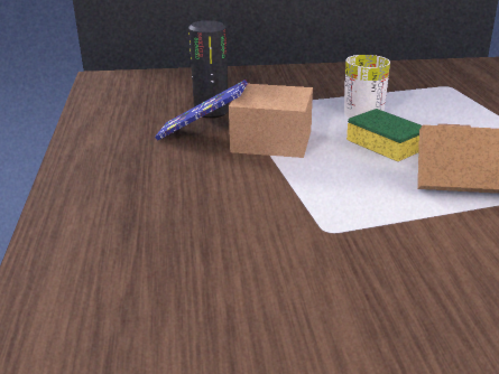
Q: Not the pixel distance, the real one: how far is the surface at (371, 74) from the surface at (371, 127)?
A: about 108 millimeters
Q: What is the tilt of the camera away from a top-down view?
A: about 62 deg
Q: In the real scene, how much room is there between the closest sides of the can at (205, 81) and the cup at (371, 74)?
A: about 175 millimeters
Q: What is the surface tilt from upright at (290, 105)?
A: about 88 deg
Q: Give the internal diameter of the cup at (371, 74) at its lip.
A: about 62 millimeters
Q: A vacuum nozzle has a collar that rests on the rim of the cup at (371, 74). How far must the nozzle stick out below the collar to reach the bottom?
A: about 75 millimeters
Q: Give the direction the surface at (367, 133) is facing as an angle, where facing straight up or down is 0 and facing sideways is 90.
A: about 88 deg
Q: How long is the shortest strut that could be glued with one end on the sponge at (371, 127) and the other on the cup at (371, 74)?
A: about 32 millimeters
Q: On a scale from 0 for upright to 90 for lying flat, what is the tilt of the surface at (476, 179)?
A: about 38 deg
